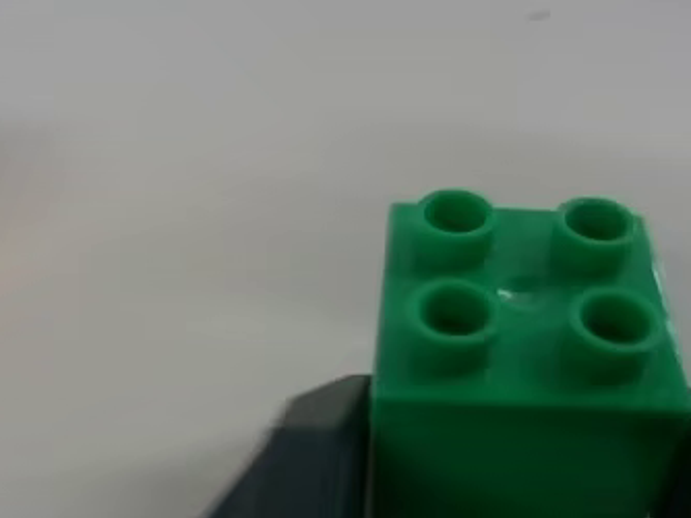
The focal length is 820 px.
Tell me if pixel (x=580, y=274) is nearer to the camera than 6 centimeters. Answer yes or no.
No.
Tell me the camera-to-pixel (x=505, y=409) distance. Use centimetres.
7.8 centimeters.
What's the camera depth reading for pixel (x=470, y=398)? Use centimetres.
7.8 centimeters.
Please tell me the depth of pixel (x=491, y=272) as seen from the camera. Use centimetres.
9.3 centimeters.
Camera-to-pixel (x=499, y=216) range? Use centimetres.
10.2 centimeters.
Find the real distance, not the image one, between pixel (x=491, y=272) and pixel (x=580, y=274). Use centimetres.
1.0 centimeters.
